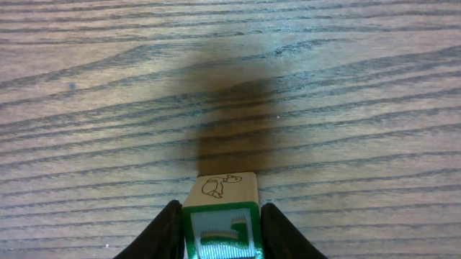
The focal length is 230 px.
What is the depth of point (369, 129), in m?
0.108
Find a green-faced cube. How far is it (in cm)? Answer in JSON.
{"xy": [221, 222], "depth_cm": 8.5}
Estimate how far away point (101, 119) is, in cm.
11.7
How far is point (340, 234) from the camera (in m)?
0.118
